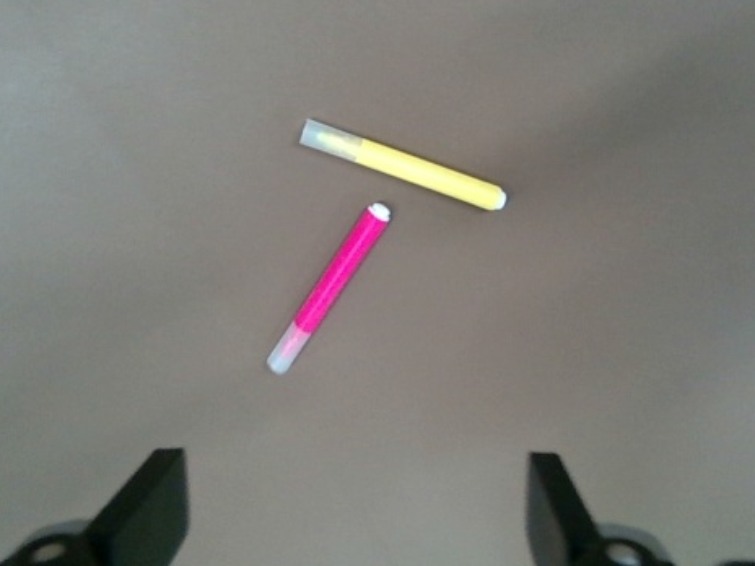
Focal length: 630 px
**Question:** Still short of the yellow pen at (x=319, y=135) after the jaws advance 42 cm straight ahead?
**Answer:** no

**Question:** To aim at the yellow pen at (x=319, y=135), where should the TCP go, across and up or down (cm)? Answer in a sentence.
**Answer:** In the wrist camera view, aligning the jaws with the yellow pen at (x=319, y=135) takes a move of 3.8 cm left and 9.9 cm up.

**Question:** What's the along-axis gap between the gripper tips and the magenta-pink pen at (x=373, y=220) (cm)? Answer in a sentence.
**Answer:** Ignoring sideways offset, the magenta-pink pen at (x=373, y=220) is ahead of the fingertips along the tool axis by 24.3 cm.

**Question:** Looking through the wrist camera, do I go up or down to face the magenta-pink pen at (x=373, y=220) head-on? Answer in a sentence.
**Answer:** In the wrist camera frame, the gripper points at the magenta-pink pen at (x=373, y=220) by going up.

